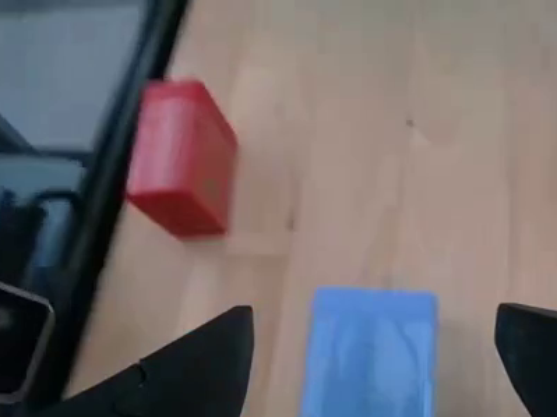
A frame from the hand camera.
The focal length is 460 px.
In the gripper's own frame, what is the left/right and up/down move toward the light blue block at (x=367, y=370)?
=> left by 0.1 cm, then down by 3.5 cm
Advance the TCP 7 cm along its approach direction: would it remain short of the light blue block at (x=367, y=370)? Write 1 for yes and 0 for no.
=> 0
